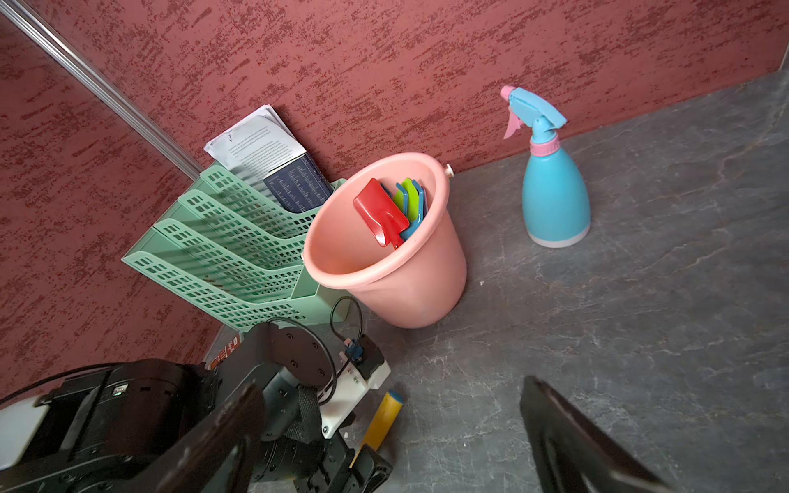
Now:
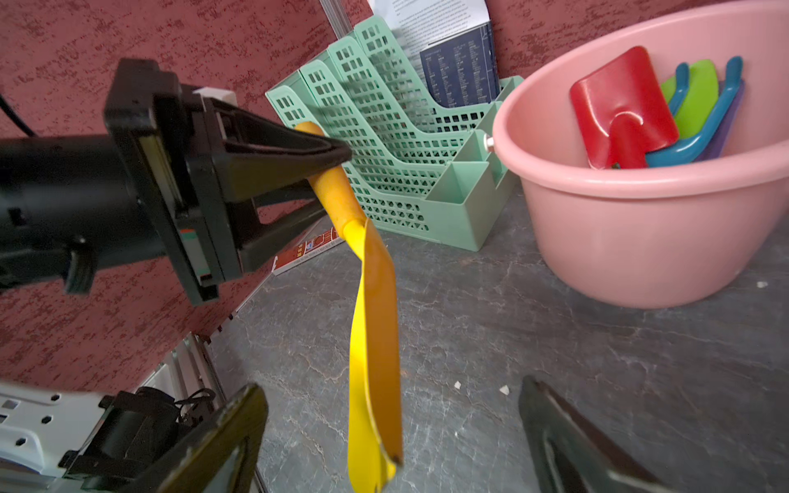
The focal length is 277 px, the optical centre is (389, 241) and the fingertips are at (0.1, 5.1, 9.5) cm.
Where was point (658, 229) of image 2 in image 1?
[412, 280]
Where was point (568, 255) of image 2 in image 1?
[385, 312]
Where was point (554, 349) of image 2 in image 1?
[398, 373]
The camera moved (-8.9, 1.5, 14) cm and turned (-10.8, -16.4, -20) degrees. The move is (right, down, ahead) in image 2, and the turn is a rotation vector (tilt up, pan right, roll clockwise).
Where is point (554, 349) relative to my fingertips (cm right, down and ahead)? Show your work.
In image 1: (398, 373)
Lens distortion: small
With the camera's turn undone = (398, 373) rotated by (10.8, 16.4, 20) degrees = (439, 326)
Shift in x = 439 - 554 = -115 px
Pixels from centre = 439 - 389 = 50 px
Depth = (focal length × move right - pixels from centre × move ahead) / shift = (277 × (-8.9) - 50 × 14) / (-115) = (-2465.3 - 700) / (-115) = -3165.3 / (-115) = 27.5 cm
Right of the camera ≈ 16.4 cm
Down from the camera ≈ 10.1 cm
Offset = (right, down, depth) - fingertips = (16.4, 10.1, 27.5) - (0.1, 5.1, 9.5) = (16.3, 5.0, 18.0) cm
Between the fingers? no
